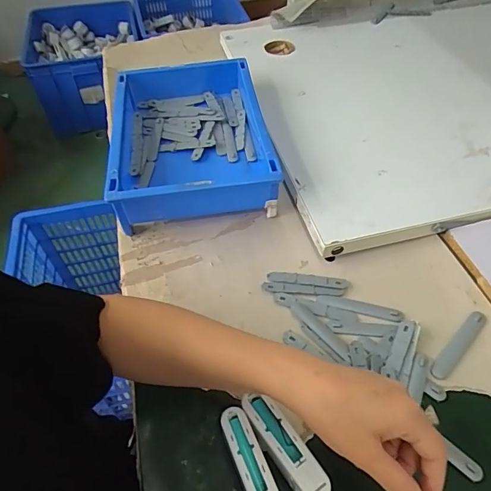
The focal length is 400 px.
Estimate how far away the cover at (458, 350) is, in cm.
42.7
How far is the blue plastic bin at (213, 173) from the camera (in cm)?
60.3
